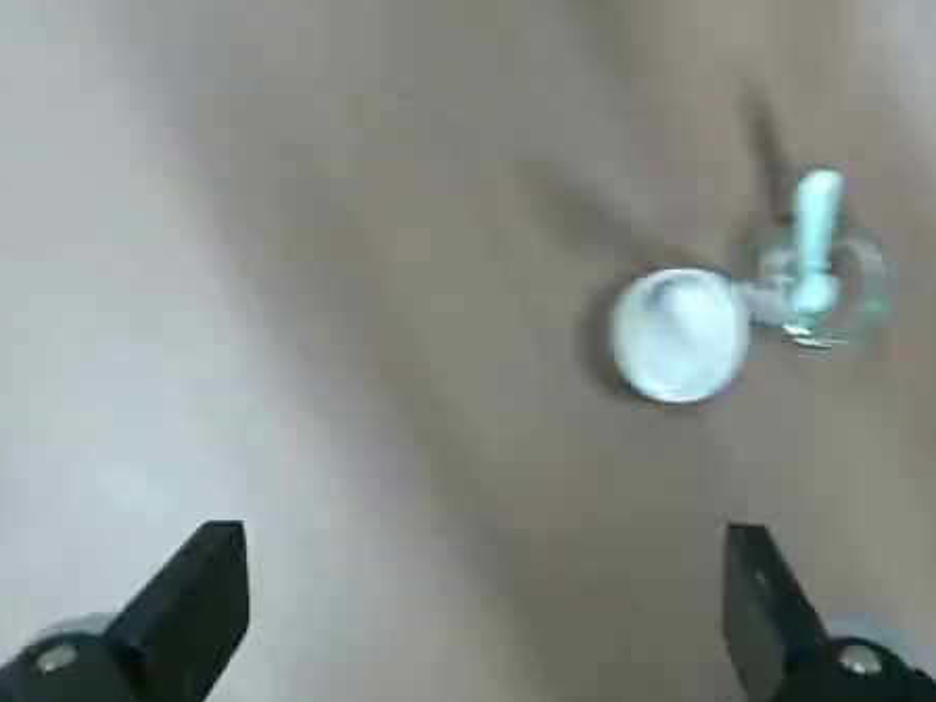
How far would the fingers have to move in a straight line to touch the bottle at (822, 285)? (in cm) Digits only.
40.0

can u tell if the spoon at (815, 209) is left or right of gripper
right

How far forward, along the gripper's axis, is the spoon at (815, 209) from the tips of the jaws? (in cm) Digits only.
29.0

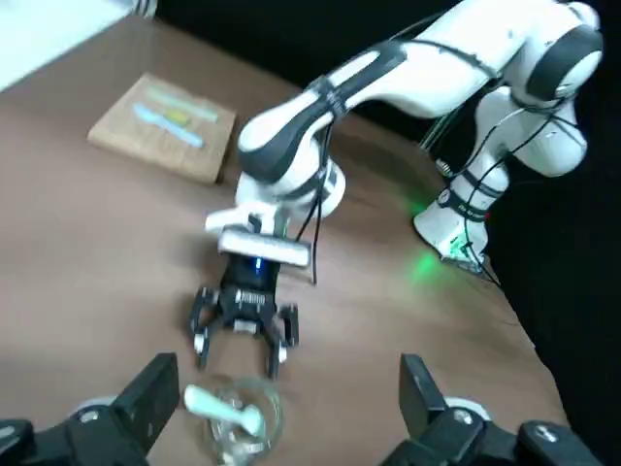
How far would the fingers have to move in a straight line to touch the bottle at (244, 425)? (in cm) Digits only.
29.7

